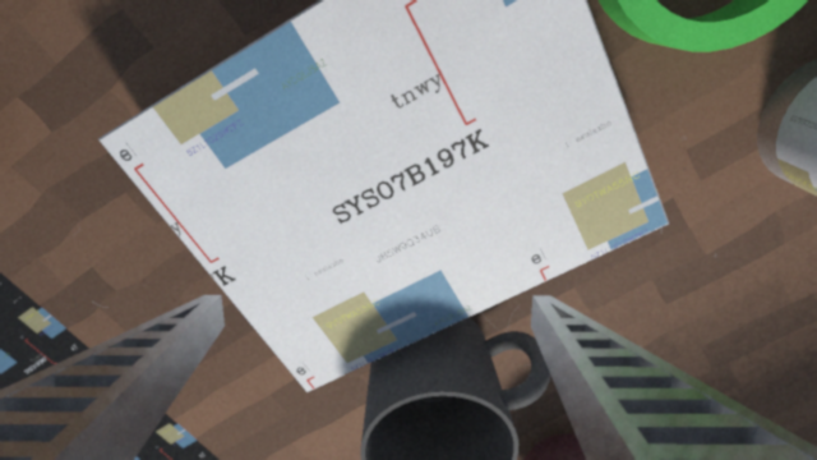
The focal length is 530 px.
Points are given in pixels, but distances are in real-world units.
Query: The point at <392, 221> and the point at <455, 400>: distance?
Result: 14.8 centimeters
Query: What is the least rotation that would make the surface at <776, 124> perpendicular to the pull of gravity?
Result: 89°
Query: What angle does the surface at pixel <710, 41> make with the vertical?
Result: 90°
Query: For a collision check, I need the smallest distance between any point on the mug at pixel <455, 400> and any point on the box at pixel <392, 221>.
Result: 0.6 centimeters
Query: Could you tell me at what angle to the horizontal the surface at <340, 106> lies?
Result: 0°
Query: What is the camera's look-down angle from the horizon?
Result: 65°
